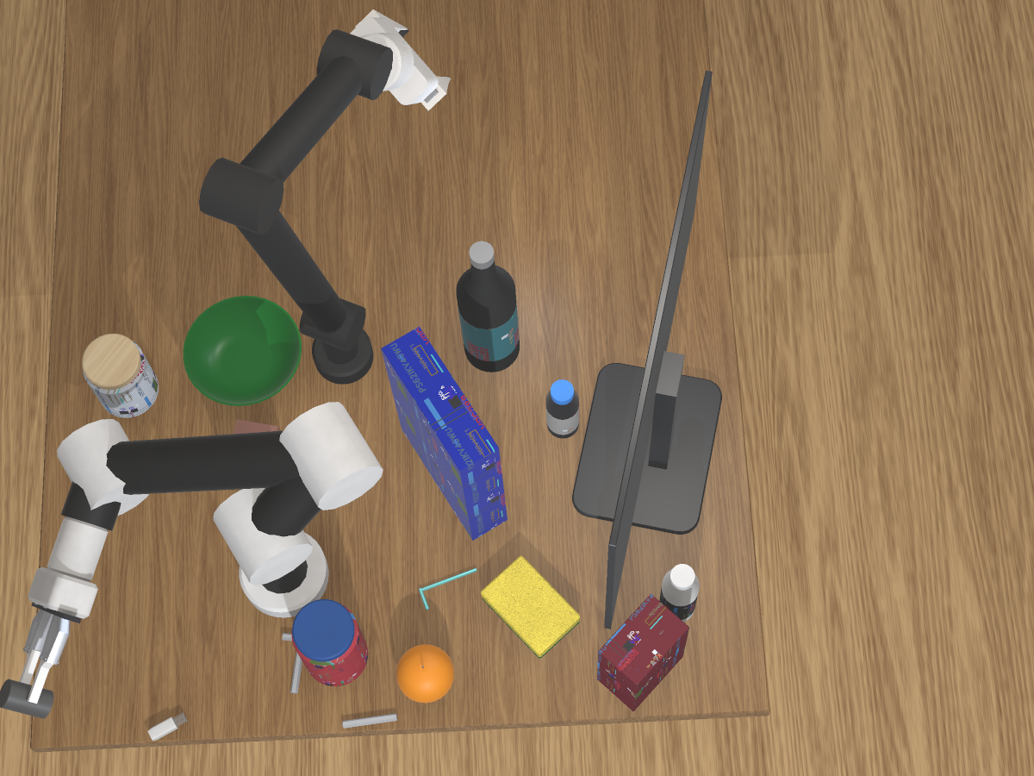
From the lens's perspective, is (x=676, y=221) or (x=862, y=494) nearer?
(x=676, y=221)

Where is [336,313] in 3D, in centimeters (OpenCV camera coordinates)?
(-22.7, -9.4, 238.5)

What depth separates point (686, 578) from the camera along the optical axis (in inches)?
91.05

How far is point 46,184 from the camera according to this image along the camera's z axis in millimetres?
3711

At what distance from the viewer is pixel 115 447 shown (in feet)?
7.66

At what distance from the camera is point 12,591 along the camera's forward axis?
341.5 centimetres

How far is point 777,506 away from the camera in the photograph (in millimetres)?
3429

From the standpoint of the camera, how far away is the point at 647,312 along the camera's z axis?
2598 millimetres

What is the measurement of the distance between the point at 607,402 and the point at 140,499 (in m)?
0.63

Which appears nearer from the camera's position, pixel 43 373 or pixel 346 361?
pixel 346 361

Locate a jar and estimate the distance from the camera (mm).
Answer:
(120, 375), 2464 mm

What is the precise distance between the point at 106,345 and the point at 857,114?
1.79 m

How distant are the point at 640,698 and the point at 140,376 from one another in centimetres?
77.2

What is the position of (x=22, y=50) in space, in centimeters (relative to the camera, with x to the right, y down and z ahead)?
(-99.7, -68.0, 382.2)

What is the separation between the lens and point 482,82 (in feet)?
8.98

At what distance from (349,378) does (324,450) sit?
0.40 m

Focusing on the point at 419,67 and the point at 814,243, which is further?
the point at 814,243

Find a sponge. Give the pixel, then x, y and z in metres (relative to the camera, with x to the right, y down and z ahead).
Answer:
(530, 606), at (0.017, 0.280, 2.427)

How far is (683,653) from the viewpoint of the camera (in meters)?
2.40
